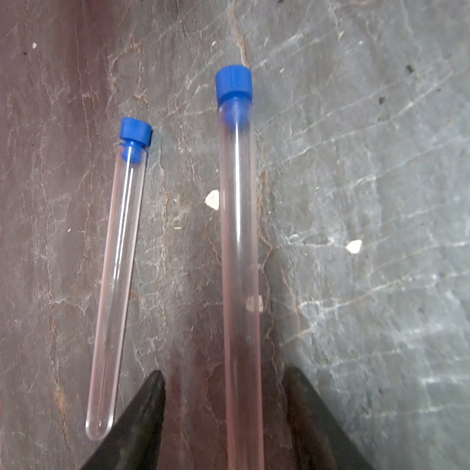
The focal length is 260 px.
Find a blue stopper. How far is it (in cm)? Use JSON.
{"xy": [234, 75], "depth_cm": 10.6}
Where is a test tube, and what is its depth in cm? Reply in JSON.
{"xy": [135, 132], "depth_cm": 13.9}
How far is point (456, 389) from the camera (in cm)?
7.7
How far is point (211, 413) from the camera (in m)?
0.119
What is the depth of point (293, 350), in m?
0.102
